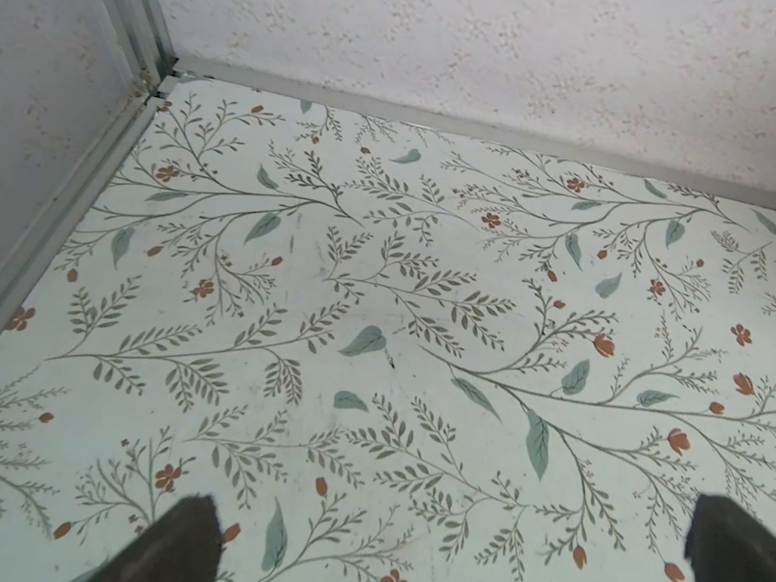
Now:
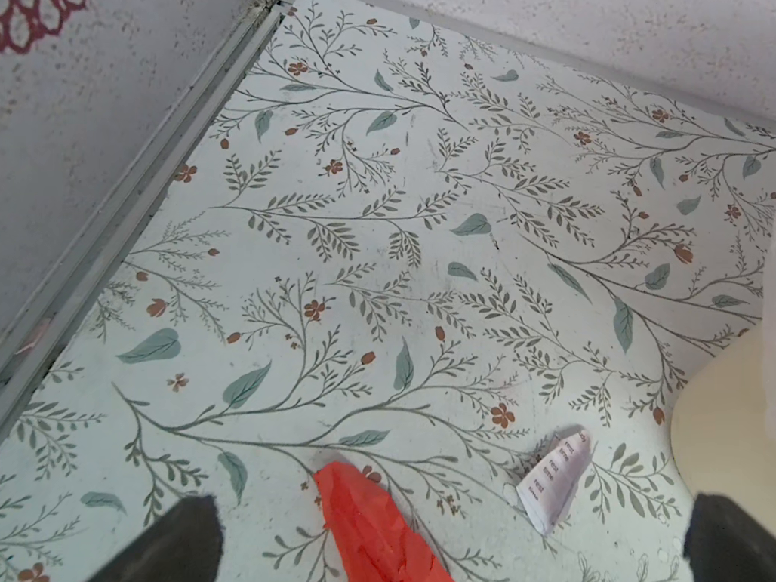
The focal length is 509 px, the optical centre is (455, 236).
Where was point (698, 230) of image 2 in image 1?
[620, 315]
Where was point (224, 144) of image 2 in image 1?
[72, 276]
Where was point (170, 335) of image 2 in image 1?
out of view
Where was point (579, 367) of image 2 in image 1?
[486, 506]
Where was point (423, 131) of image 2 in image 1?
[310, 233]
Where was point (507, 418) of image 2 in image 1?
out of view
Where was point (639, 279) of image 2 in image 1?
[555, 384]
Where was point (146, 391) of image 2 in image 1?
out of view
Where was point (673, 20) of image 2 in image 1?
[581, 82]
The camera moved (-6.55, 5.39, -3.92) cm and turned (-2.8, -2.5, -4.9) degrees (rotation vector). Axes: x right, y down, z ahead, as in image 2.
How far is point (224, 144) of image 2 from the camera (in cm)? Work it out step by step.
Match in image 1: (72, 276)
Lens distortion: small
Without the rotation = (72, 276) rotated by (2.8, 2.5, 4.9) degrees = (105, 219)
Shift in x = 105 - 224 = -119 px
Pixels from centre = 105 - 455 = -350 px
Depth = (focal length · move right - pixels from centre · move ahead) / shift = (509 · (-6.55) - (-350) · (-3.92)) / (-119) = (-3333.95 - 1372) / (-119) = -4705.95 / (-119) = 39.5 cm
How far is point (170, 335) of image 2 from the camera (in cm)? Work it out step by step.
Match in image 1: out of view, so can't triangulate
Depth by eye ≈ 31.7 cm
